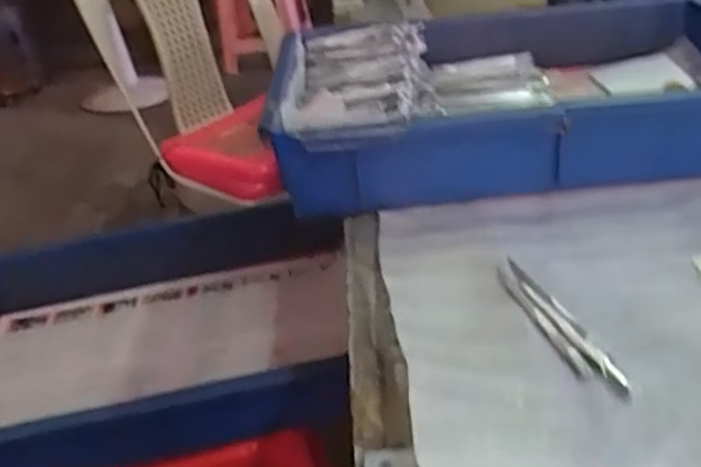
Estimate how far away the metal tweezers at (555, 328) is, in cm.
39.7
